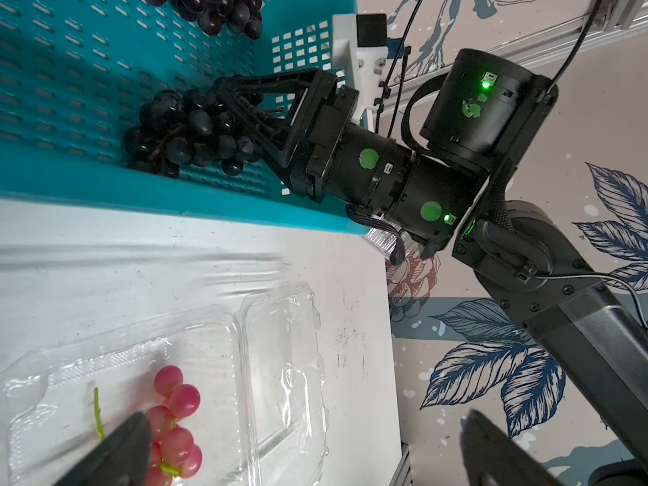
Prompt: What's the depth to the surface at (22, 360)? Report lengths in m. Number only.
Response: 0.150

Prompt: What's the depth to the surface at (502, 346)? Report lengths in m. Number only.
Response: 0.622

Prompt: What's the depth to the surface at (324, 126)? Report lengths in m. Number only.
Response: 0.220

